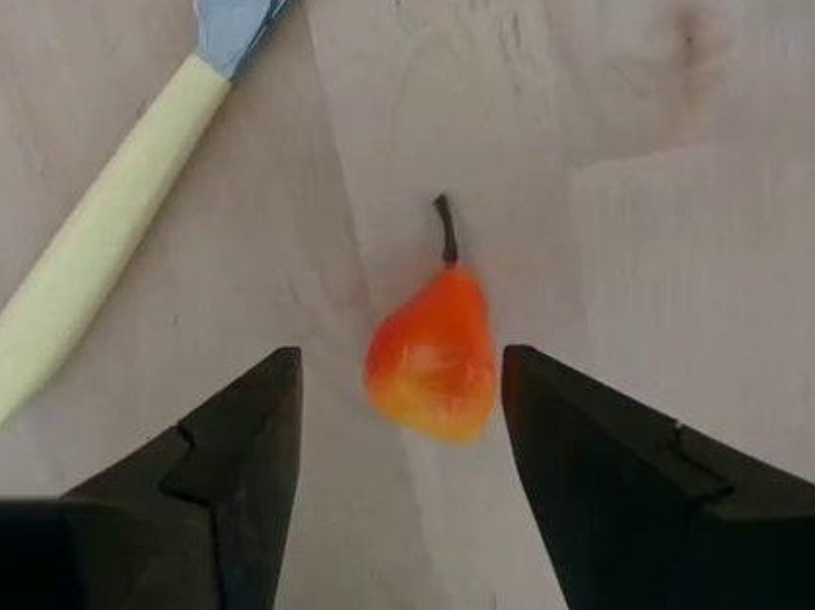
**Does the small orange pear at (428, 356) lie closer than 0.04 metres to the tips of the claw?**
yes

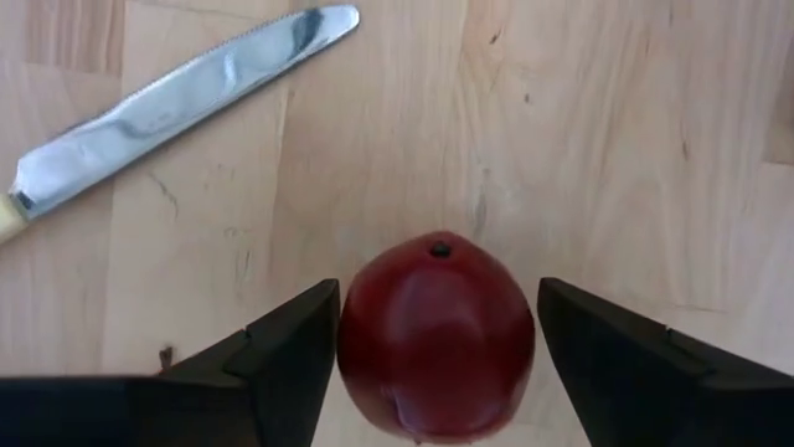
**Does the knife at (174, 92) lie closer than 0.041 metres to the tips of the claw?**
no

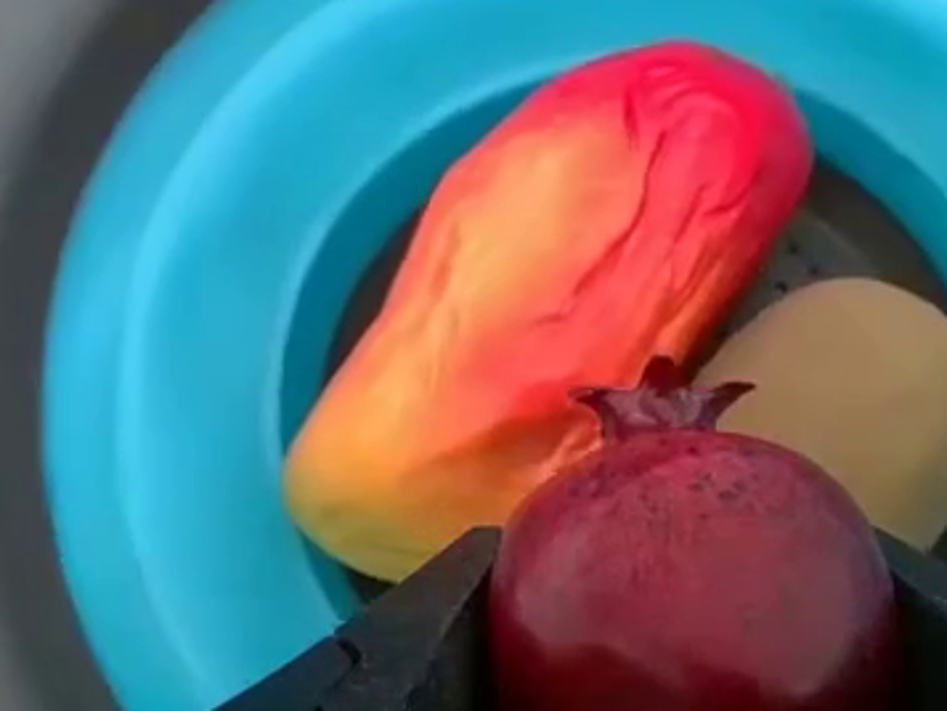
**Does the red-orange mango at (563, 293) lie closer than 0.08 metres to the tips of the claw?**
yes

